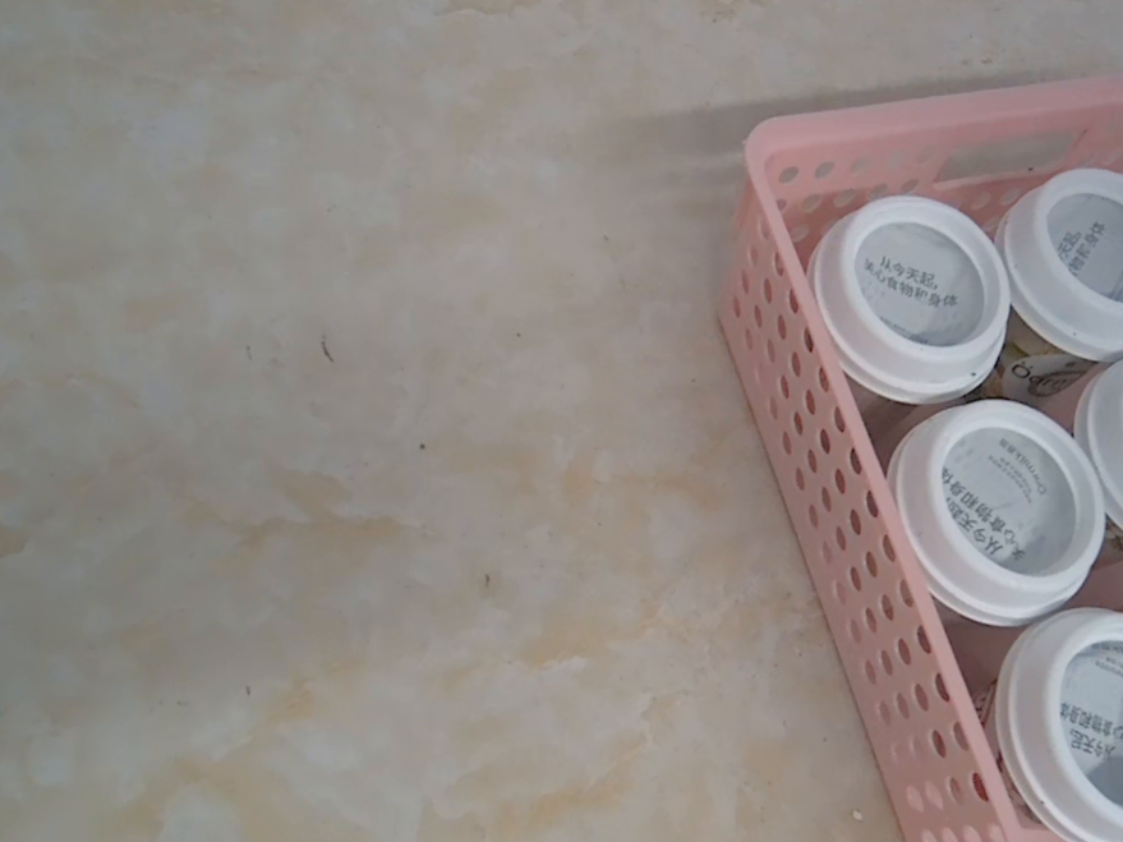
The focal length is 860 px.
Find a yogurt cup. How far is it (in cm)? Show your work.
Pixel: (1092, 238)
Endpoints: (1087, 372), (1099, 169)
Apparent size = √((1099 − 1087)² + (372 − 169)²) = 203 px
Actual size ≈ 7.2 cm
Distance = focal length × actual size ÷ apparent size = 860 × 7.2 ÷ 203 = 30.5 cm
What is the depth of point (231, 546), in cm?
29.9
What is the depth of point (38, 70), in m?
0.34
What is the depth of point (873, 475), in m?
0.26
